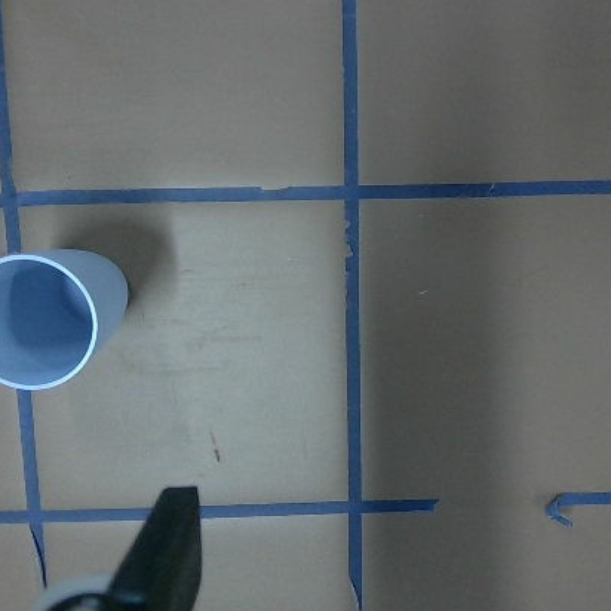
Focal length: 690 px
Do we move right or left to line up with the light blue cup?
left
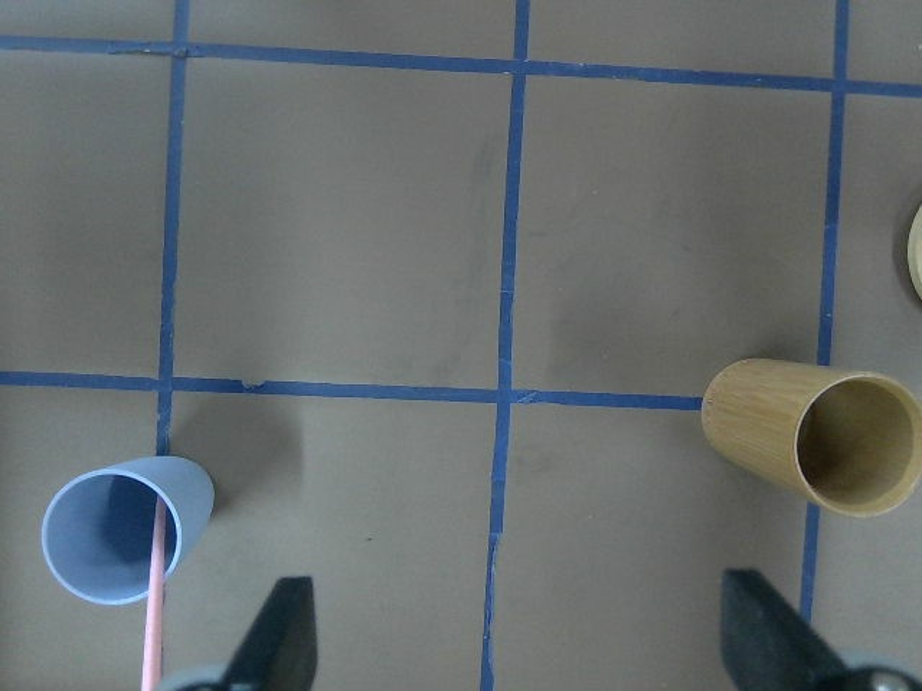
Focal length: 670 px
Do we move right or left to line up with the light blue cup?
left
